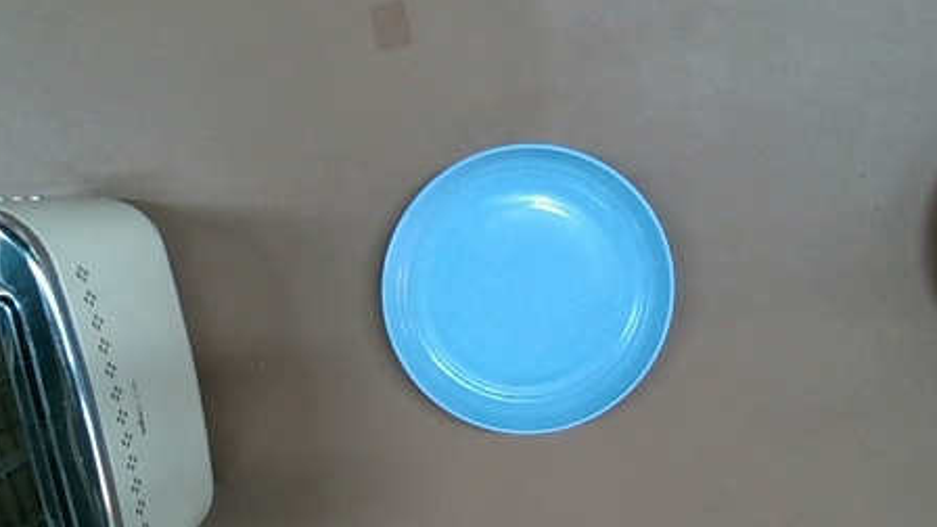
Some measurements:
Checking: how far is the blue plate seen at [530, 277] from the toaster seen at [28, 312]?
1: 187 millimeters
2: 316 millimeters
2

In the real world, how wide is the blue plate?
1: 285 millimeters
2: 199 millimeters
2

Need to know the nearer one: the blue plate or the toaster.
1: the toaster
2: the blue plate
1

